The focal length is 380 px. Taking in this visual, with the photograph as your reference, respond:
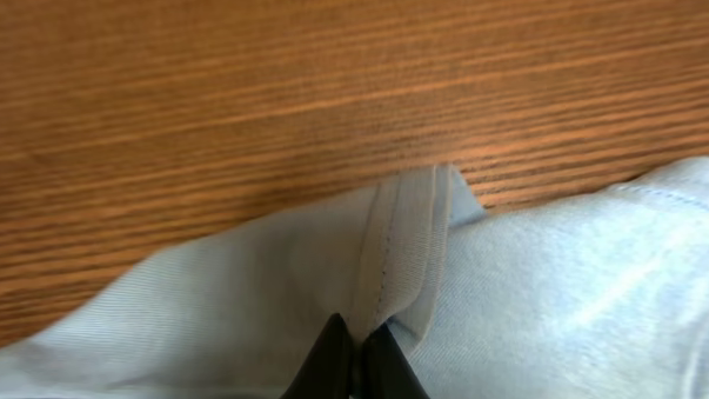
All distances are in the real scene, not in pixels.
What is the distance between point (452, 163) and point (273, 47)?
0.069 m

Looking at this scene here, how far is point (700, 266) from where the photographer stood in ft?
0.338

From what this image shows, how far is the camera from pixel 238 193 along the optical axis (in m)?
0.118

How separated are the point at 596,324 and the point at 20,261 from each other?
0.170 m

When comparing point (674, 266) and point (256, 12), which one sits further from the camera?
point (256, 12)

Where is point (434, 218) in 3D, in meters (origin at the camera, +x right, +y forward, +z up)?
(0.023, 0.109, -0.005)

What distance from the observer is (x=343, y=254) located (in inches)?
4.25

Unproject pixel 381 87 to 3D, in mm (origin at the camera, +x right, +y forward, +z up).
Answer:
(9, 122, 36)

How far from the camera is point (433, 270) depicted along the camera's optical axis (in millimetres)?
105

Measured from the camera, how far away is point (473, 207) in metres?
0.112

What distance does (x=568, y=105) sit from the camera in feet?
0.387

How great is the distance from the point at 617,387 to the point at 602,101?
3.28 inches

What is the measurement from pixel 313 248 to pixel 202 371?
0.046m

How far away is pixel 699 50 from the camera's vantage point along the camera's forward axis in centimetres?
11.9

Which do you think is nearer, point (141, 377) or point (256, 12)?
point (141, 377)

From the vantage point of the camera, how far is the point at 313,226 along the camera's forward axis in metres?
0.111

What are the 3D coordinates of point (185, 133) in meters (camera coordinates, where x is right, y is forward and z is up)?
(-0.054, 0.123, 0.021)

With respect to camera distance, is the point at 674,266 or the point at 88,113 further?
the point at 88,113

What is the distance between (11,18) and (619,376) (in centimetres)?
22.1

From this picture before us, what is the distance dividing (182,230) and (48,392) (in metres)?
0.054

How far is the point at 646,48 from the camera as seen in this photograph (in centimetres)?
12.0
